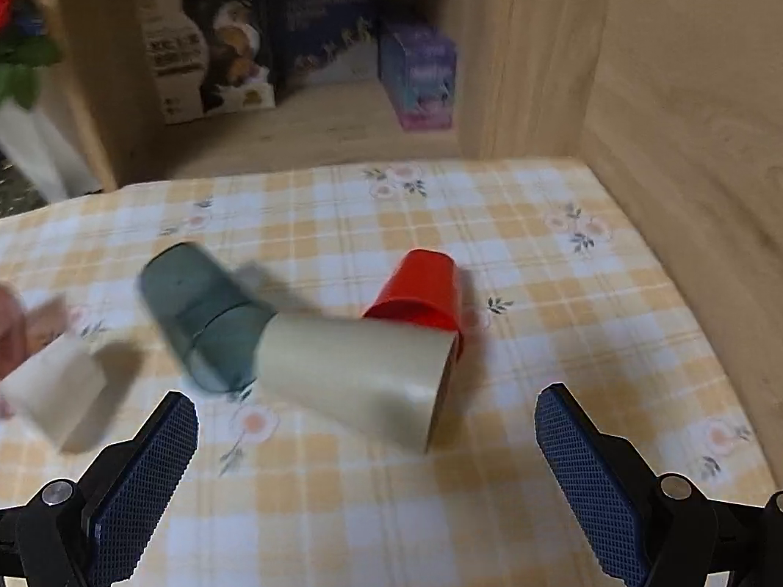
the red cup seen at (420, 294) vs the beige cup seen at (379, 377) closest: the beige cup
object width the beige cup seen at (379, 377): 2.4 inches
